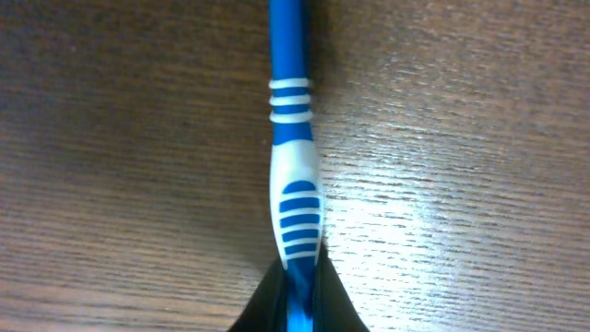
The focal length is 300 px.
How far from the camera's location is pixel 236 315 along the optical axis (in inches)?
4.13

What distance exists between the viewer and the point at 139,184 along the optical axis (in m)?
0.082

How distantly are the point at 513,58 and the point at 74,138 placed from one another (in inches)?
4.29

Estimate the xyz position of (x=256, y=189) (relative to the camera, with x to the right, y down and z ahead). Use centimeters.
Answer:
(-1.0, 0.7, 8.3)

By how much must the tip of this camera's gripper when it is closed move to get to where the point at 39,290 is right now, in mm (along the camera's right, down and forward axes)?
(-84, 7, 3)

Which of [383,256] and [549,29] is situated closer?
[549,29]

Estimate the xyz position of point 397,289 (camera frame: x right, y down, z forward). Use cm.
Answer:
(3.6, 4.2, 10.1)

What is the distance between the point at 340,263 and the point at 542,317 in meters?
0.082

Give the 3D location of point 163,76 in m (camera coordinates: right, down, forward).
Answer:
(-0.030, -0.021, 0.069)

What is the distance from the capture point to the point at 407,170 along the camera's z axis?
8.1 cm

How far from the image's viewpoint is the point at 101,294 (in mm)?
99

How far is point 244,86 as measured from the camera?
2.79 inches

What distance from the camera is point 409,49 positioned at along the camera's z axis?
0.068m

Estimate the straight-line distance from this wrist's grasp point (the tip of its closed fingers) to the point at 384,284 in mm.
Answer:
32

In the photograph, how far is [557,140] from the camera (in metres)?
0.078

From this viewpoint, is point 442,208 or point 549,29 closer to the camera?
point 549,29

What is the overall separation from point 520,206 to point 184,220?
99 millimetres

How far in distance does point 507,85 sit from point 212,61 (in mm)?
71

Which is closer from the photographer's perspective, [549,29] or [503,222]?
[549,29]

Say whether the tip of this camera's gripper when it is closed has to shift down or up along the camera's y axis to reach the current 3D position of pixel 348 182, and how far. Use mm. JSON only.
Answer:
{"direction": "up", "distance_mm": 30}

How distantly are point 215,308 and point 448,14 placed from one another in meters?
0.110

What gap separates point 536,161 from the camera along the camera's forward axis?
0.266ft

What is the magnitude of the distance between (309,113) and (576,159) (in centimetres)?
7.5

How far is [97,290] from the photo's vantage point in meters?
0.098

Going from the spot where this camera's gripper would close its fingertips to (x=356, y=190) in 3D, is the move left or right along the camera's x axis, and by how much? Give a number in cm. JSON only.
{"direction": "right", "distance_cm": 1.8}
